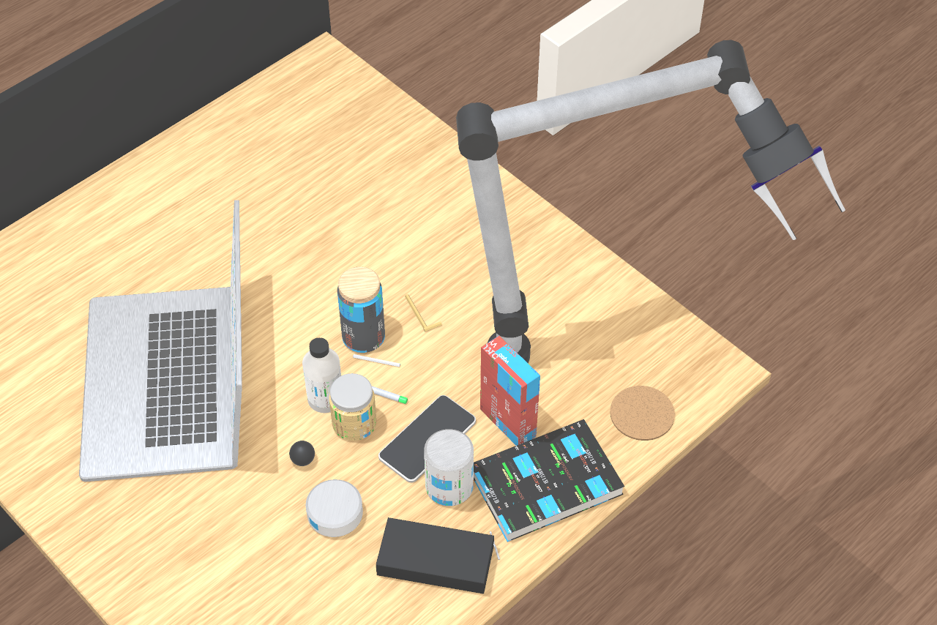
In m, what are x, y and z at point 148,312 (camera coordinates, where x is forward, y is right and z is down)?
(2.568, -0.535, 0.001)

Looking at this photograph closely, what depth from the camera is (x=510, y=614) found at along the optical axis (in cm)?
318.6

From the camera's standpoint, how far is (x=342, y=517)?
7.564 feet

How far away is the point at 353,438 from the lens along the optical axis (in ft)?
7.94

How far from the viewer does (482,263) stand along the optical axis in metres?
2.65

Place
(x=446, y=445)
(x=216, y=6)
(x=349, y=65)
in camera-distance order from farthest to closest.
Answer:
(x=349, y=65)
(x=216, y=6)
(x=446, y=445)

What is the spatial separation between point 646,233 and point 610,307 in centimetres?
125.3

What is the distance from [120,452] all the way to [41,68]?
206.6cm

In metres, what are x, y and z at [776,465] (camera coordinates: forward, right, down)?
(3.407, 0.682, 0.338)

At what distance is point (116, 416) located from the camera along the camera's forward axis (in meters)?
2.44

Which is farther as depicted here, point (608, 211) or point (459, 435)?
point (608, 211)

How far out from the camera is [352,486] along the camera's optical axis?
7.676 ft

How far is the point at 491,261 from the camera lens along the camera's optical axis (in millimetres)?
2304

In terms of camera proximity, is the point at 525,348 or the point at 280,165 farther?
the point at 280,165

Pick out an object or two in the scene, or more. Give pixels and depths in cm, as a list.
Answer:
- box (435, 555): 226.8 cm
- jar (361, 309): 243.5 cm

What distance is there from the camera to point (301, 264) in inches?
104.25

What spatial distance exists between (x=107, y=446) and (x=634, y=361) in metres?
0.85

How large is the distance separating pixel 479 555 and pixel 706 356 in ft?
1.78
